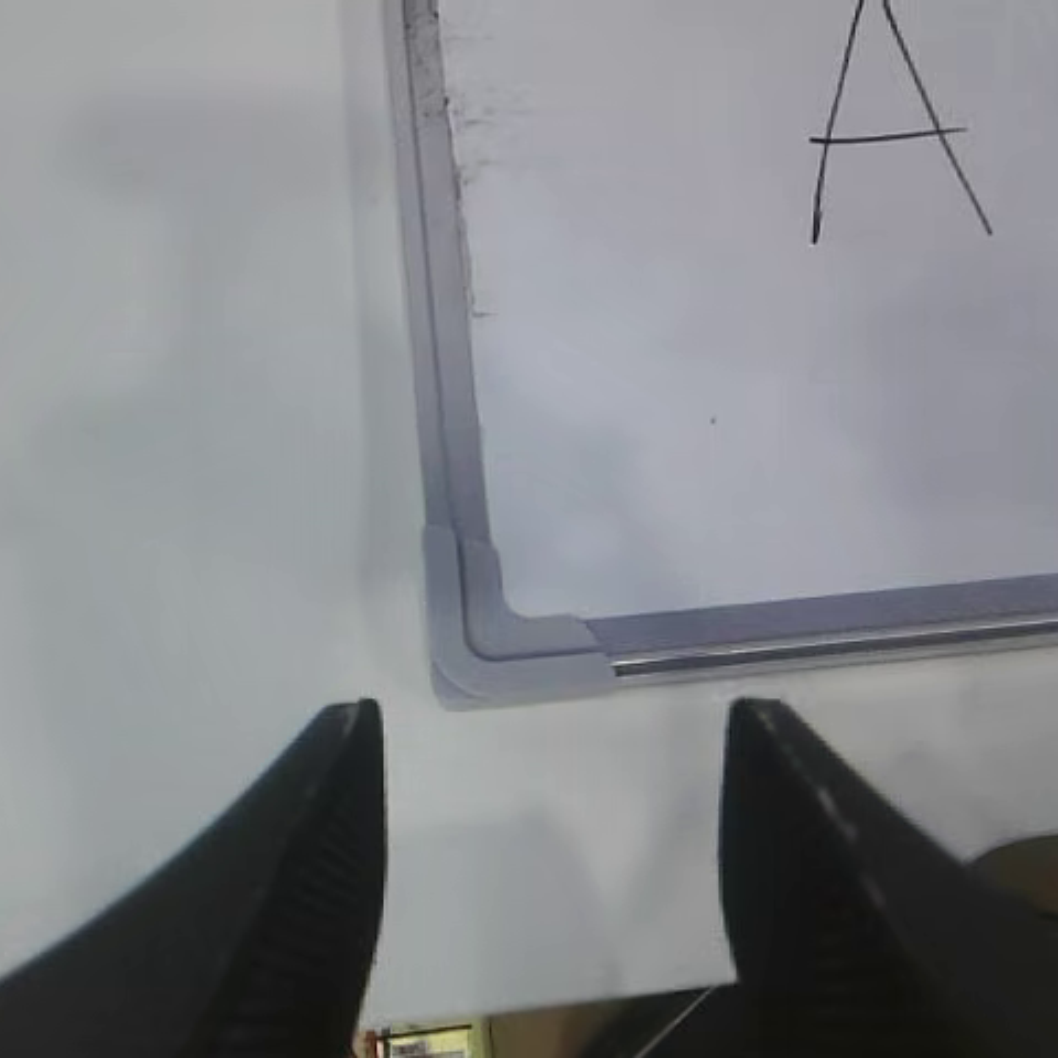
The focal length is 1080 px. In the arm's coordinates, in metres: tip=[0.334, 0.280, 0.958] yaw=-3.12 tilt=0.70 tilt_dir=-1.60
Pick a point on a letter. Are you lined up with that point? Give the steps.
Letter: at (889, 124)
Where the gripper would land if it went straight down: (515, 828)
Gap right in the image ≈ 0.113 m
Gap up in the image ≈ 0.214 m
Image right, in the arm's axes = (cos(yaw), sin(yaw)) = (cos(-3.12), sin(-3.12)) = (-1.000, -0.022)
Image up, in the arm's axes = (-sin(yaw), cos(yaw)) = (0.022, -1.000)
Move = gap right × image right + gap up × image up = 0.113 × (-1.000, -0.022) + 0.214 × (0.022, -1.000) = (-0.108, -0.216) m
Target = tip + move = (0.334, 0.280) + (-0.108, -0.216) = (0.226, 0.064) m
Length of the move = √((-0.108)² + (-0.216)²) = 0.241 m
Lined up (within 0.02 m)? 0.241 ≥ 0.02, so no
